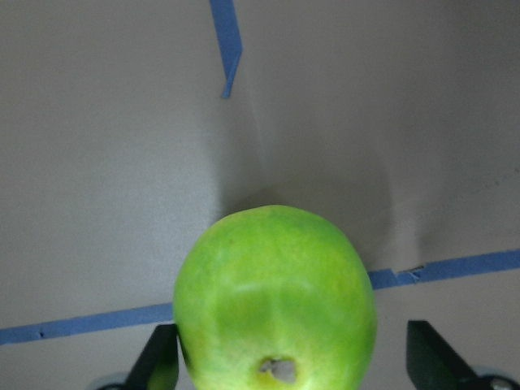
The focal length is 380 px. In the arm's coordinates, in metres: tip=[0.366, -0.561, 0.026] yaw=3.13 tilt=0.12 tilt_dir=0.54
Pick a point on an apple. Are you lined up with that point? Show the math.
Apple: pixel (276, 284)
Going straight down, the gripper lands at: (289, 331)
Offset right in the image ≈ -0.002 m
Offset up in the image ≈ 0.035 m
Image right, in the arm's axes = (cos(yaw), sin(yaw)) = (cos(3.13), sin(3.13)) = (-1.000, 0.012)
Image up, in the arm's axes = (-sin(yaw), cos(yaw)) = (-0.012, -1.000)
Move = offset right × image right + offset up × image up = -0.002 × (-1.000, 0.012) + 0.035 × (-0.012, -1.000) = (0.002, -0.035) m
New position = tip + move = (0.366, -0.561) + (0.002, -0.035) = (0.368, -0.596) m
Distance to move = √(0.002² + (-0.035)²) = 0.035 m
Lined up (within 0.02 m)? 0.035 ≥ 0.02, so no
